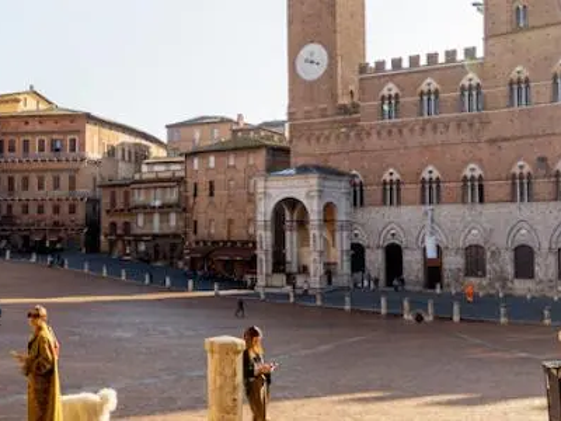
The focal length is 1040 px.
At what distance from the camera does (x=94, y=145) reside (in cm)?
7326

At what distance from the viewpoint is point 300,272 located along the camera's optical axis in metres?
52.4

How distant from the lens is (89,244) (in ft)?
241

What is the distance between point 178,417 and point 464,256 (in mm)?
35740

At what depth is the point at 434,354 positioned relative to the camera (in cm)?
2376

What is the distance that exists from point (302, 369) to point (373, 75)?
3214cm

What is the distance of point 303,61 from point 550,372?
44421 mm

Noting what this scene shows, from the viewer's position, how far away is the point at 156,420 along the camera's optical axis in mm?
12938

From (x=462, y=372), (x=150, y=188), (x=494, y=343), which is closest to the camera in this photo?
(x=462, y=372)

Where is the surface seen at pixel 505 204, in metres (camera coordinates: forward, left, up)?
(46.20, -9.65, 0.27)

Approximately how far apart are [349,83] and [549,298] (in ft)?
50.7

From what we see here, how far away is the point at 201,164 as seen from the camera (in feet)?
202

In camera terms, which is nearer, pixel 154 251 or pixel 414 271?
pixel 414 271

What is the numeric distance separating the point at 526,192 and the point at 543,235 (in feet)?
6.52

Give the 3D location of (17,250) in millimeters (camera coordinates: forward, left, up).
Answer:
(70432, 18292, -2782)

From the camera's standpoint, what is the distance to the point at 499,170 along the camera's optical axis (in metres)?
46.4

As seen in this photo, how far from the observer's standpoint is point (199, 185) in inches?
2417

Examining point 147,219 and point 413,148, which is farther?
point 147,219

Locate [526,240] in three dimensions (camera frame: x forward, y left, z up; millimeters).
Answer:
(45526, -10388, -1291)

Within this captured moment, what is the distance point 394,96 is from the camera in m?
50.0

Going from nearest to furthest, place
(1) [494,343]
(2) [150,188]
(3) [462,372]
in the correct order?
(3) [462,372]
(1) [494,343]
(2) [150,188]

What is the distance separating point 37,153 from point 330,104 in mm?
27430
